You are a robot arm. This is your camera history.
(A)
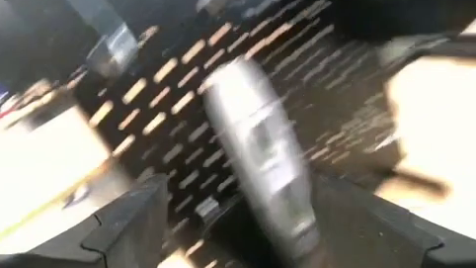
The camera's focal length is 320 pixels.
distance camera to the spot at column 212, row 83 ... 23.3 cm
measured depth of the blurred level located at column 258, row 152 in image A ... 24.1 cm
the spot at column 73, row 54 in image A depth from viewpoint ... 17.8 cm
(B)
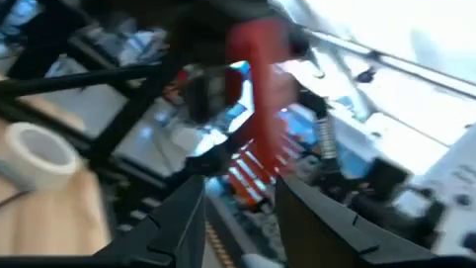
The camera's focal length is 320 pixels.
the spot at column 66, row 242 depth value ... 40.0 cm
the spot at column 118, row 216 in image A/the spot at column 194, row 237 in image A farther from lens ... The spot at column 194, row 237 in image A
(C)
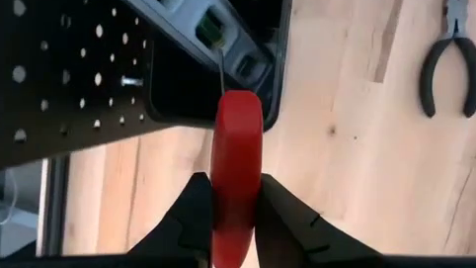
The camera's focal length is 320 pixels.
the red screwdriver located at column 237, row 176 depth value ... 8.6 cm
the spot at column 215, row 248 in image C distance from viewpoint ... 6.0 cm
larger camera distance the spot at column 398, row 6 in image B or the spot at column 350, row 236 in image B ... The spot at column 398, row 6 in image B
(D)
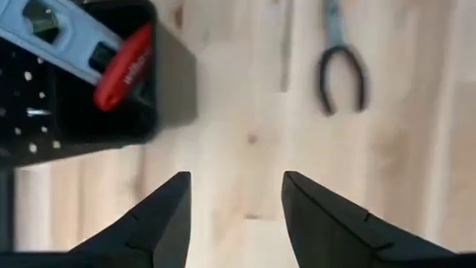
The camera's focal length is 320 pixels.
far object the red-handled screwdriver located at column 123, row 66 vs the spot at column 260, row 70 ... The spot at column 260, row 70
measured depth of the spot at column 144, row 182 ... 40.0 cm
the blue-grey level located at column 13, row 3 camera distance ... 16.6 cm
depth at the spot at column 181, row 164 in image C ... 39.0 cm
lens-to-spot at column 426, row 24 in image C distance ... 33.3 cm
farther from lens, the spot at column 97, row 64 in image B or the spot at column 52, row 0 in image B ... The spot at column 97, row 64 in image B
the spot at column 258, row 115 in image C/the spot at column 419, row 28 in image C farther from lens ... The spot at column 419, row 28 in image C
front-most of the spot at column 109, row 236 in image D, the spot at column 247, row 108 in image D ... The spot at column 109, row 236 in image D
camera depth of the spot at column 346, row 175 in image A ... 36.8 cm
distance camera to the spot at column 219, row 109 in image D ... 39.1 cm
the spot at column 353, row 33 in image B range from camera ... 382.2 cm
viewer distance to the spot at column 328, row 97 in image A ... 31.7 cm
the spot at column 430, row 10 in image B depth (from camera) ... 284.7 cm
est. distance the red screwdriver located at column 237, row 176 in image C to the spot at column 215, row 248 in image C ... 2.8 cm
